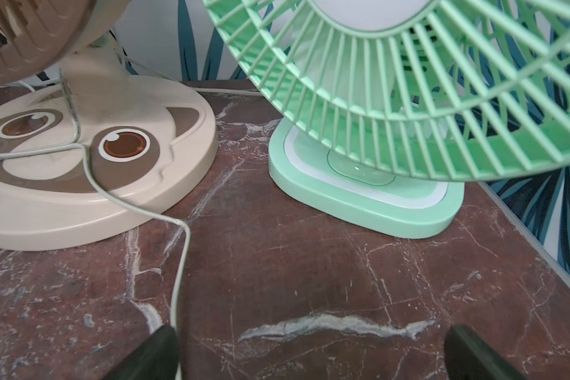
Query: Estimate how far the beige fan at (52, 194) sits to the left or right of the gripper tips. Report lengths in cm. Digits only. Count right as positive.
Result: -19.2
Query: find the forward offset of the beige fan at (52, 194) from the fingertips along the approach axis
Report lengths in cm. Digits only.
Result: 11.3
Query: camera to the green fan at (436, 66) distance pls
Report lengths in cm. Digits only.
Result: 9.9
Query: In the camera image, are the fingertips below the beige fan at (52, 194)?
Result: yes
